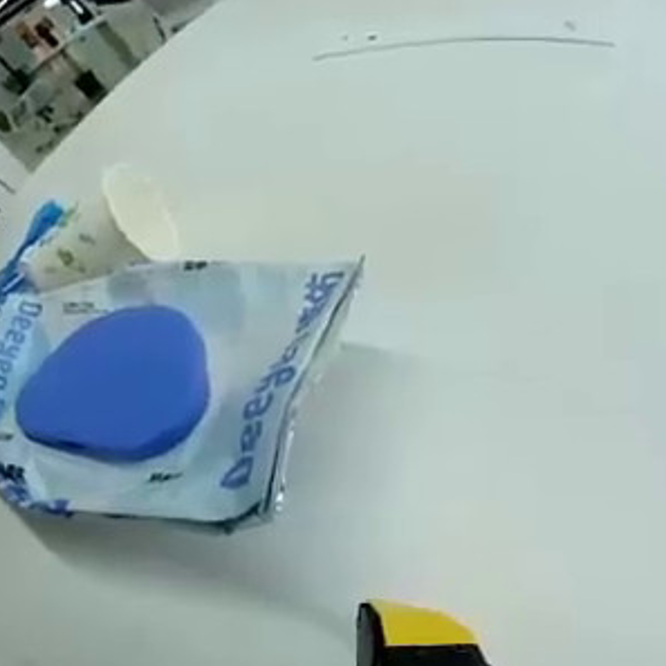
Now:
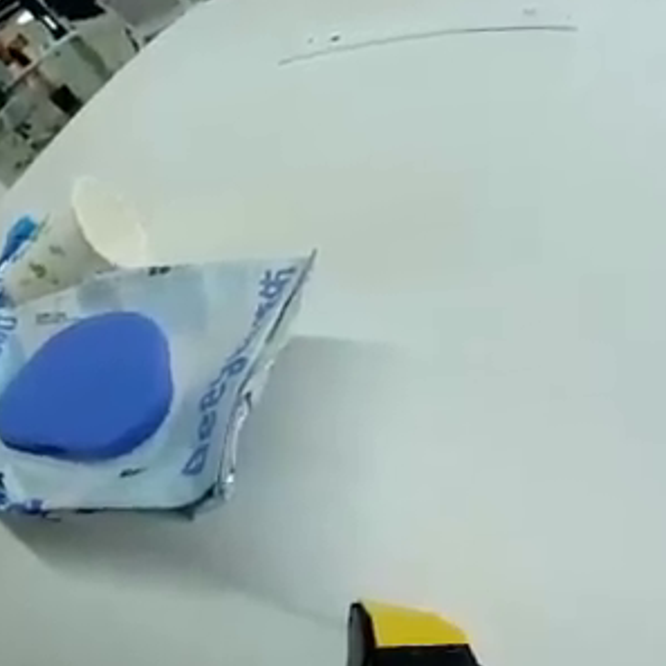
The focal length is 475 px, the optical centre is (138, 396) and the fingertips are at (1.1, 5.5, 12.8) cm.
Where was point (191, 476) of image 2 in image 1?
[233, 489]
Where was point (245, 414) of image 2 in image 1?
[294, 429]
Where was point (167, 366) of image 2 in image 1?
[203, 367]
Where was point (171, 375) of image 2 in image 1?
[207, 376]
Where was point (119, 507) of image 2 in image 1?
[152, 516]
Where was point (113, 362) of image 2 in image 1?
[144, 358]
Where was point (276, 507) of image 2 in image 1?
[310, 520]
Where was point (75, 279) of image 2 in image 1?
[104, 269]
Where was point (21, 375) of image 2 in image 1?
[45, 365]
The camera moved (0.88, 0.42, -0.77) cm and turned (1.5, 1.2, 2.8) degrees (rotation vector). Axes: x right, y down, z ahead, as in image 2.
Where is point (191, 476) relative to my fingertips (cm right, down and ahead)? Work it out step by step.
Match in image 1: (233, 489)
Lens distortion: small
With the camera's turn undone = (233, 489) rotated by (-1.5, -1.2, -2.8) degrees = (228, 497)
Disparity in x = 228 - 191 = 37 px
Pixels from centre = 228 - 138 = 90 px
Depth = (focal length × move right - pixels from centre × move ahead) / disparity = (475 × 0.88 - 90 × (-0.77)) / 37 = (418 - (-69.3)) / 37 = 487.3 / 37 = 13.2 cm
Right of the camera = (x - centre x) × depth / focal length = (191 - 138) × 13.2 / 475 = 1.5 cm
Down from the camera = (y - centre y) × depth / focal length = (476 - 396) × 13.2 / 475 = 2.2 cm
Offset = (right, down, depth) - fingertips = (1.5, 2.2, 13.2) - (1.1, 5.5, 12.8) = (0.4, -3.3, 0.4) cm
Between the fingers? no
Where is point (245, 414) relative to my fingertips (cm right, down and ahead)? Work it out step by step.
Match in image 1: (294, 429)
Lens distortion: too large to triangulate
Estimated depth ≈ 12.7 cm
Right of the camera = (x - centre x) × depth / focal length = (245 - 138) × 12.7 / 475 = 2.9 cm
Down from the camera = (y - centre y) × depth / focal length = (414 - 396) × 12.7 / 475 = 0.5 cm
Offset = (right, down, depth) - fingertips = (2.9, 0.5, 12.7) - (1.1, 5.5, 12.8) = (1.8, -5.0, -0.1) cm
Between the fingers? no
